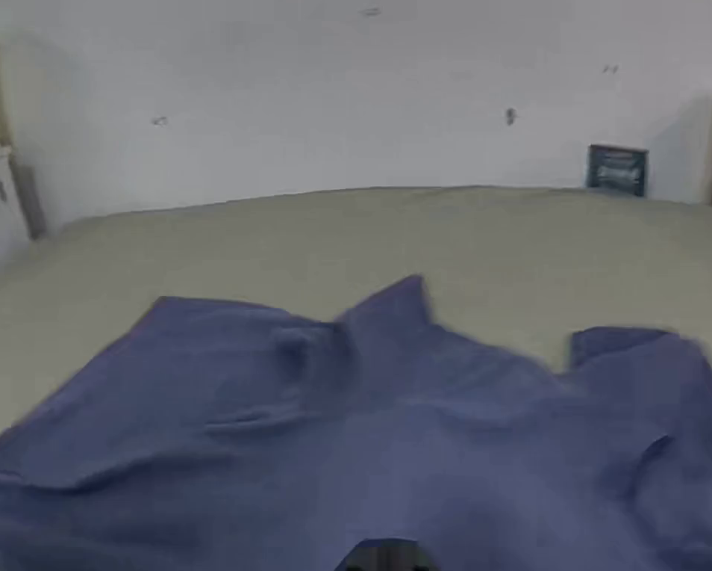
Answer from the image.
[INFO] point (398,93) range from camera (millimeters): 1025
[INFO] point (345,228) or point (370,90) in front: point (345,228)
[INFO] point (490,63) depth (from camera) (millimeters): 953
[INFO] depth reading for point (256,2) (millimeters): 965
